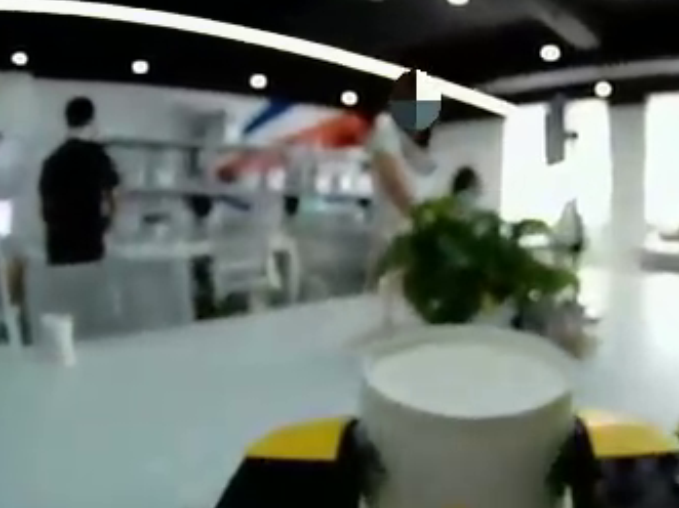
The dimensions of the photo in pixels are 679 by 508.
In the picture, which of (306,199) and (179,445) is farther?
(306,199)

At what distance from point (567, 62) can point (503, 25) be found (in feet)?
3.987

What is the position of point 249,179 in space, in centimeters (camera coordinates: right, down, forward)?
(-112.3, -88.1, 520.6)

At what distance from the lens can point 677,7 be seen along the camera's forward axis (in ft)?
8.171

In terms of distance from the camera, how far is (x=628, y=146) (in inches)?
172.03

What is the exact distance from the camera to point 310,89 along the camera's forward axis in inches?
222.00

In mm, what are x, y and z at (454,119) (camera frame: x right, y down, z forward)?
(1694, -2050, 6259)

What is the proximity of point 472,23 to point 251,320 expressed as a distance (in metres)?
3.864

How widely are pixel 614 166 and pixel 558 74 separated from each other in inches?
53.63

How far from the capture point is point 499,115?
567.9 cm

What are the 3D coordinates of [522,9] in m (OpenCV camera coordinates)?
(1.550, -2.263, 3.286)

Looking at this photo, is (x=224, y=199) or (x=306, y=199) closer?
(x=224, y=199)

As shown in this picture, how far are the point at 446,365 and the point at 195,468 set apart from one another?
0.471m

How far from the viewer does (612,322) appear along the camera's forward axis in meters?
0.932

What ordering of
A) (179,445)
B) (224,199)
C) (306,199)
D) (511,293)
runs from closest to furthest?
(179,445), (511,293), (224,199), (306,199)

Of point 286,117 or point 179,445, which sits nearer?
point 179,445

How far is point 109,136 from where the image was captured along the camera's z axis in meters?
4.352

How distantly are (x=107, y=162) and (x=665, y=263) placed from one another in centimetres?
388.4

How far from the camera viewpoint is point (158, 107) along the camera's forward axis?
467.6 centimetres

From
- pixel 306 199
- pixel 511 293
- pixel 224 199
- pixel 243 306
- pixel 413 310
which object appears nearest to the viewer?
pixel 511 293

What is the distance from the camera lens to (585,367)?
26.89 inches

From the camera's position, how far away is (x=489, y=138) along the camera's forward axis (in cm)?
580.3

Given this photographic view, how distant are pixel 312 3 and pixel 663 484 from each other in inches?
164.85
